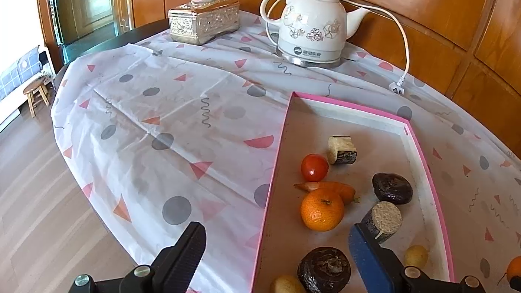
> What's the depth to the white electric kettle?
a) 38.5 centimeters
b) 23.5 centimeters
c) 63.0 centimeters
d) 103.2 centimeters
a
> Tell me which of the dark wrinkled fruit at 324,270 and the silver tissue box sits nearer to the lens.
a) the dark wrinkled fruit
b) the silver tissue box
a
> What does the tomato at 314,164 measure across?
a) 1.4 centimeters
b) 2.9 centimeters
b
